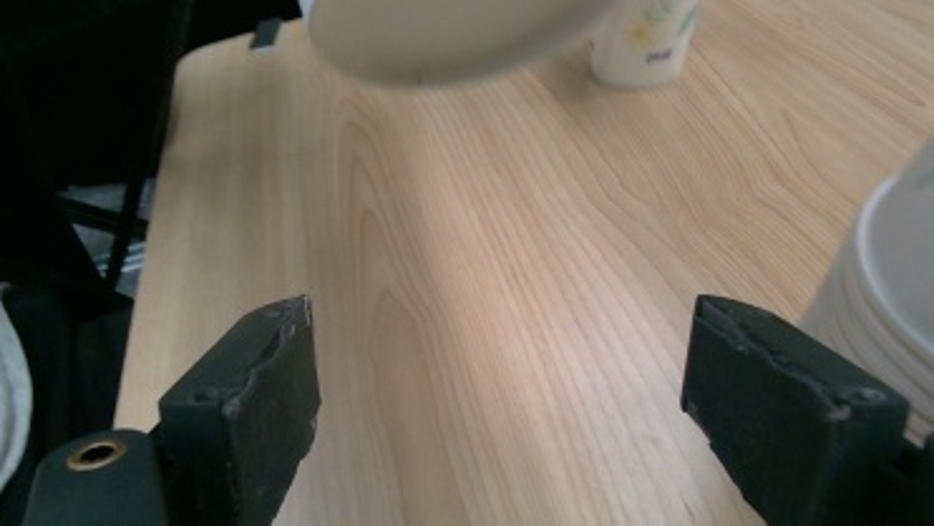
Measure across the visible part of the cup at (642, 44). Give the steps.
True size ≈ 5.1 cm
Edge pixels: (592, 44), (688, 44)
Apparent size = 688 - 592 = 96 px
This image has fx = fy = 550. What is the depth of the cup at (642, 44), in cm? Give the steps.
Depth = focal length * true size / apparent size = 550 * 5.1 / 96 = 29.2 cm
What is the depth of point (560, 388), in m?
0.209
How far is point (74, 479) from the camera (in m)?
0.061
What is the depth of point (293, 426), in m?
0.088
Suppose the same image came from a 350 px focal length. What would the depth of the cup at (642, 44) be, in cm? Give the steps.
Depth = focal length * true size / apparent size = 350 * 5.1 / 96 = 18.6 cm
